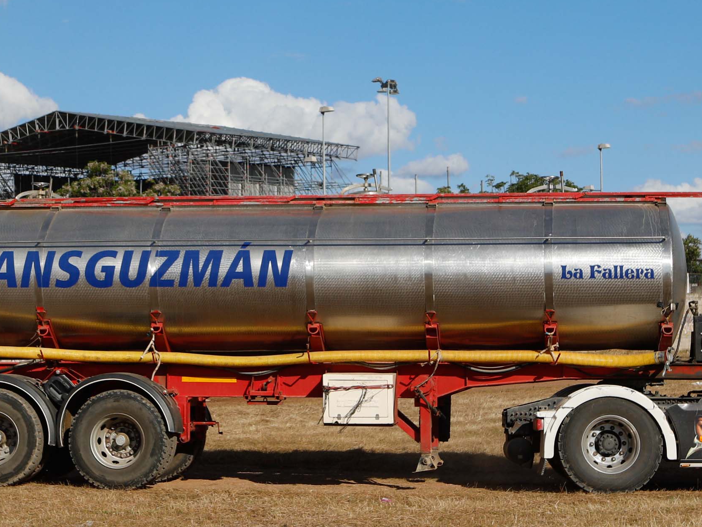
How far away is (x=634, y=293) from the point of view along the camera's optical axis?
15.0m

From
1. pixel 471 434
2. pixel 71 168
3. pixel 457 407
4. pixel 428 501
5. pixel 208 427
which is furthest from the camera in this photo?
pixel 71 168

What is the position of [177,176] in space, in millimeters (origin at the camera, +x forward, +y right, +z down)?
(59576, -8097, -4037)

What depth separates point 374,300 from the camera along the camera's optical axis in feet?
50.2

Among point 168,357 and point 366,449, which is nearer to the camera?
point 168,357

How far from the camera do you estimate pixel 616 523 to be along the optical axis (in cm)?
1289

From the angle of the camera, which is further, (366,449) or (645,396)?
(366,449)

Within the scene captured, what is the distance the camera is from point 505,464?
18535 millimetres

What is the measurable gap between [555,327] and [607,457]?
164 centimetres

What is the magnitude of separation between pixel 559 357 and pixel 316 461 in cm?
481

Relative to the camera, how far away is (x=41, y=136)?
6426 centimetres

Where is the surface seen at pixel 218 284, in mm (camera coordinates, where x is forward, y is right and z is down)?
(15501, -1603, 255)

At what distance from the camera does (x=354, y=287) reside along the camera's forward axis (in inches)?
603

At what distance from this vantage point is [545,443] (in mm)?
15123

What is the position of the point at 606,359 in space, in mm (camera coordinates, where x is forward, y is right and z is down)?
(15377, 3019, 1127)

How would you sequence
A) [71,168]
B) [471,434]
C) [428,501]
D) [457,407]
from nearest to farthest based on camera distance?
[428,501] → [471,434] → [457,407] → [71,168]

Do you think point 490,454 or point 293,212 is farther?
point 490,454

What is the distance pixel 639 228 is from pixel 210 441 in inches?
365

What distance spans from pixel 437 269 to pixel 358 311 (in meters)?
1.09

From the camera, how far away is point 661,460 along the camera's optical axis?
51.2 ft

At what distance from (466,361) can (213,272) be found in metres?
3.21

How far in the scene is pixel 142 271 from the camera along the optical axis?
1563 cm

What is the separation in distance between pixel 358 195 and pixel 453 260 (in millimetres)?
1509
